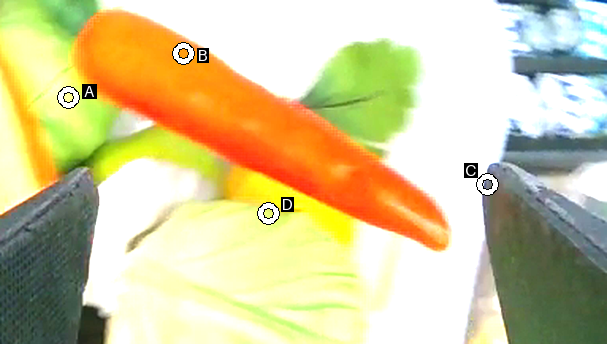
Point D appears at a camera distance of 11 inches.
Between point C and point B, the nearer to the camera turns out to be point C.
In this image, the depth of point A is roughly 12 inches.
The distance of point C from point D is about 5 inches.
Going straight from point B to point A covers 2 inches.
